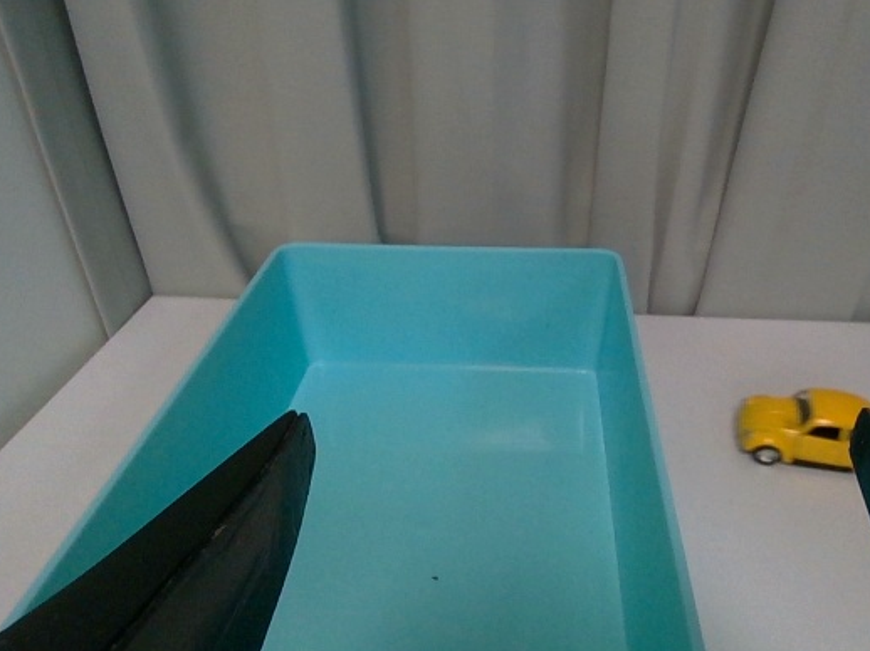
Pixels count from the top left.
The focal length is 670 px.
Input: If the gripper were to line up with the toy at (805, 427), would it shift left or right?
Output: Right.
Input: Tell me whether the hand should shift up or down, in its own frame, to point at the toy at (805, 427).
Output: Move down.
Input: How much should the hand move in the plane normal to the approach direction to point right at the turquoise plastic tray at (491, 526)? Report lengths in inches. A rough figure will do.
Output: 1 inch left, then 10 inches down.
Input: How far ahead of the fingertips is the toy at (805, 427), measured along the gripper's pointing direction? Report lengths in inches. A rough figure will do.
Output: ~10 inches.
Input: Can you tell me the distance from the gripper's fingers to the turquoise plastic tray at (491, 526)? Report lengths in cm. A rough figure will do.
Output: ~31 centimeters.
